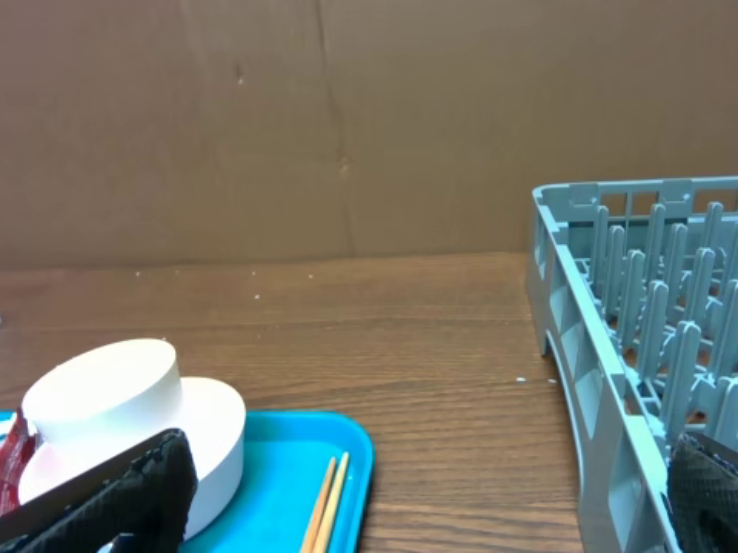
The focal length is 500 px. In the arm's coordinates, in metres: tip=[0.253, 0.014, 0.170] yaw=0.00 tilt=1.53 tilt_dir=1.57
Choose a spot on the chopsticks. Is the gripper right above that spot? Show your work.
Chopsticks: pixel (328, 500)
Where the gripper would land: below the picture
Offset right in the picture ≈ -0.076 m
Offset up in the picture ≈ 0.143 m
Picture right, in the arm's axes = (cos(yaw), sin(yaw)) = (cos(0.00), sin(0.00)) = (1.000, 0.000)
Picture up, in the arm's axes = (-sin(yaw), cos(yaw)) = (0.000, 1.000)
Move = offset right × picture right + offset up × picture up = -0.076 × (1.000, 0.000) + 0.143 × (0.000, 1.000) = (-0.076, 0.143) m
Goal = tip + move = (0.253, 0.014) + (-0.076, 0.143) = (0.177, 0.157) m
Distance to move = √((-0.076)² + 0.143²) = 0.162 m
Lined up (within 0.02 m)? 0.162 ≥ 0.02, so no
